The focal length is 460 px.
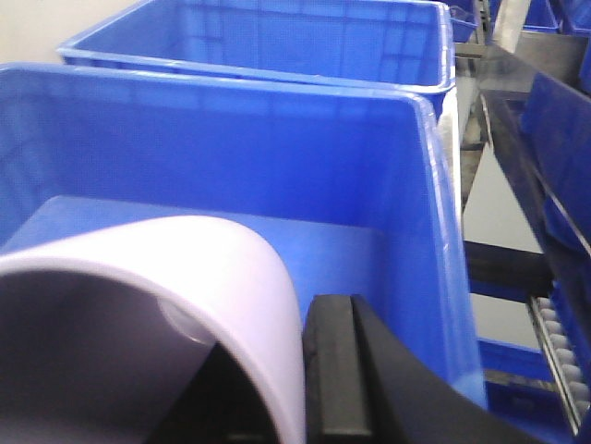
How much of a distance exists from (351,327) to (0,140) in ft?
1.554

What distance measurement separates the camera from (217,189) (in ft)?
1.642

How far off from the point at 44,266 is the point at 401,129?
0.381 metres

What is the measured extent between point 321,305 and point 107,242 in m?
0.052

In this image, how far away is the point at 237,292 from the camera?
9.1cm

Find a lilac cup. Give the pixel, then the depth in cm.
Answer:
[185,267], 8.9 cm

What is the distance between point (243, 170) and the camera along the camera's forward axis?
0.480 metres

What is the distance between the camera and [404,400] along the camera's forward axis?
7.1cm

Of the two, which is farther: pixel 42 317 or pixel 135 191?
pixel 135 191

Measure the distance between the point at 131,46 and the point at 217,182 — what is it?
264mm

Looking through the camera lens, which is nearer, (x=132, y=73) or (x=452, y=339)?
(x=452, y=339)

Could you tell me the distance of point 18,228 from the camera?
19.41 inches

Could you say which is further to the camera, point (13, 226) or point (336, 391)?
point (13, 226)

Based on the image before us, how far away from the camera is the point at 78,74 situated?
0.445 meters

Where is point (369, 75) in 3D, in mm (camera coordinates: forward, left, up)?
(745, -122, 211)

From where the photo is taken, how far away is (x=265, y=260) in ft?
0.393

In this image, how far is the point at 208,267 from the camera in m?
0.093

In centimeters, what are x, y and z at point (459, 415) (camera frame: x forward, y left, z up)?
(6.6, -2.4, -3.1)
